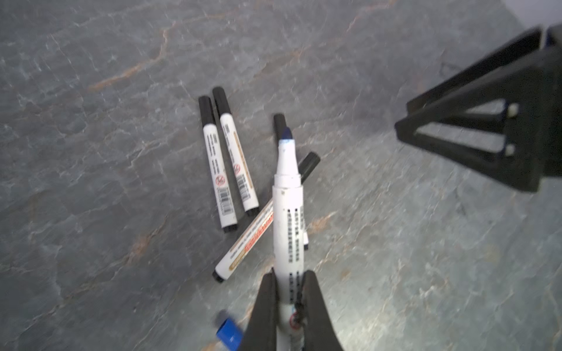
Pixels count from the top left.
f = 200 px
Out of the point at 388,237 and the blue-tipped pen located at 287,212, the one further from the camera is the point at 388,237.
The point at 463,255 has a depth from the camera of 8.6 in.
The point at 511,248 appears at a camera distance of 9.1 in.
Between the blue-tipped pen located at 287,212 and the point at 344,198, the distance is 5.8 in.
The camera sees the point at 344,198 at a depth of 8.5 in.
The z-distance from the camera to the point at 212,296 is 6.8 in.
